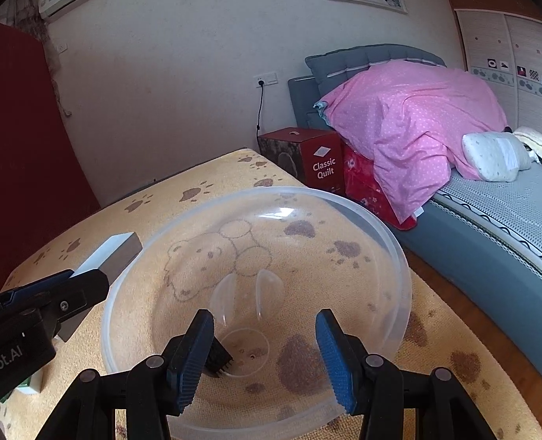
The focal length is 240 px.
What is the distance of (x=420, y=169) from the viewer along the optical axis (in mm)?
858

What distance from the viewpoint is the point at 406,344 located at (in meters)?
0.12

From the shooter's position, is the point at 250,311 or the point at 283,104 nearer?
the point at 250,311

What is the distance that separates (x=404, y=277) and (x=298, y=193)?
0.14 m

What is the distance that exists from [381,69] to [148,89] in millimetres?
1480

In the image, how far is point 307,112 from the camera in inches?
62.35

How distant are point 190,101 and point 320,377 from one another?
166.1 centimetres

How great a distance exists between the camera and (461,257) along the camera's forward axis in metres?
0.76

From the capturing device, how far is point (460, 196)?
2.506ft

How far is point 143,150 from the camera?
1.42m

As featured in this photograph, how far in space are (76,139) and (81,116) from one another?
15.7 cm

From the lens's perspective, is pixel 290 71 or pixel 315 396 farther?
pixel 290 71

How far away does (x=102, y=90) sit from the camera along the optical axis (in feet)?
3.72

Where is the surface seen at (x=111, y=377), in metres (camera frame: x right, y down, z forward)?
(-0.058, 0.055, 0.060)

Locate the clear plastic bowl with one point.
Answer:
(394, 250)

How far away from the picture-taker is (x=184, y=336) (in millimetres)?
87

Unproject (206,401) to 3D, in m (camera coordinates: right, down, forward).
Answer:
(-0.038, 0.107, 0.111)

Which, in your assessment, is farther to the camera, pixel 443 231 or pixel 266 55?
pixel 266 55
